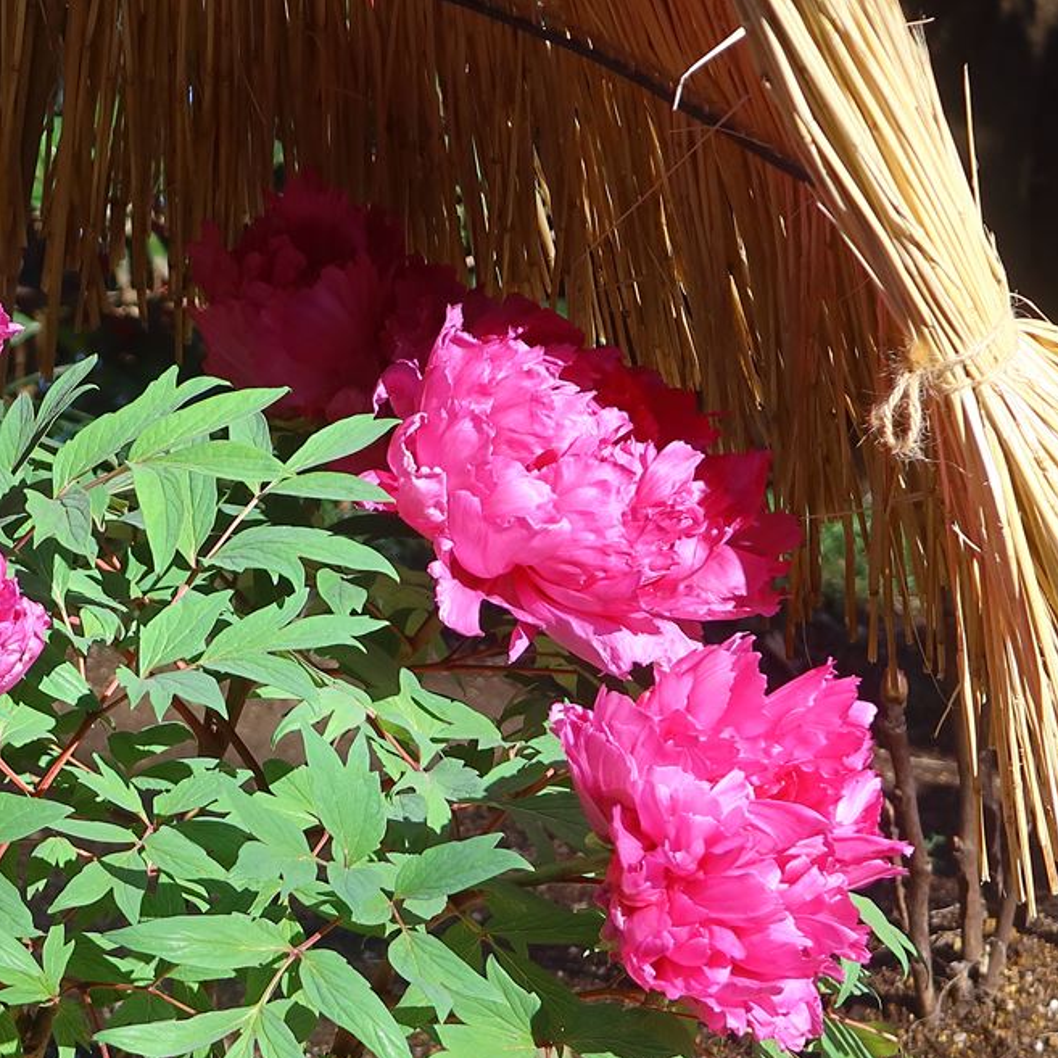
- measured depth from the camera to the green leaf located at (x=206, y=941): 98 centimeters
